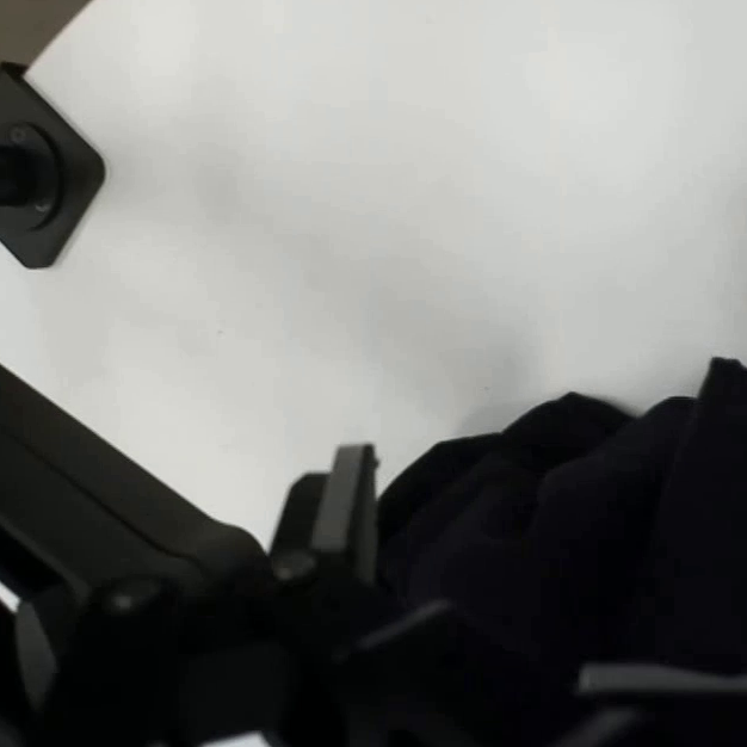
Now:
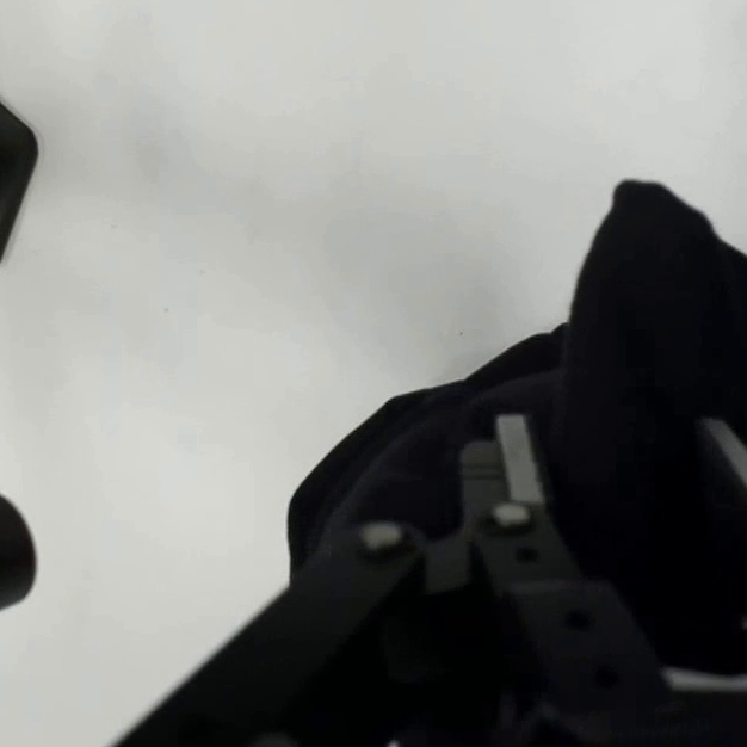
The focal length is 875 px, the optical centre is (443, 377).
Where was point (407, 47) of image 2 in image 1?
[467, 157]
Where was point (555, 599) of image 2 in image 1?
on the gripper
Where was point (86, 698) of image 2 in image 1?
hidden
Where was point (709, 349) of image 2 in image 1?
[729, 467]
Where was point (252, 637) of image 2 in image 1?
on the gripper
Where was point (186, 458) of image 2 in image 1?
[222, 456]
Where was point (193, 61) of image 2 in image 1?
[271, 129]
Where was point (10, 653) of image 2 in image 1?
hidden
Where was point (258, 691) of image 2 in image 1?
on the gripper
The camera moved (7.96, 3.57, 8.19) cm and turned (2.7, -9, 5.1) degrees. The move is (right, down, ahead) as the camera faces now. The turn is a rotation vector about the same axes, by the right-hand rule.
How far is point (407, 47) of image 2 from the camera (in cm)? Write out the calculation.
In image 1: (467, 157)
Lens distortion: small
Corrected for the turn = (467, 157) rotated by (-2.7, 9, -5.1) degrees = (587, 190)
Disparity in x = 587 - 407 = 180 px
Pixels from centre = 587 - 443 = 144 px
Depth = (focal length * move right - pixels from centre * move ahead) / disparity = (875 * 7.96 - 144 * 8.19) / 180 = (6965 - 1179.36) / 180 = 5785.64 / 180 = 32.1 cm
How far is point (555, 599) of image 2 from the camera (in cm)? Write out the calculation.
In image 1: it moves with the camera, so can't triangulate
Depth: about 10.2 cm
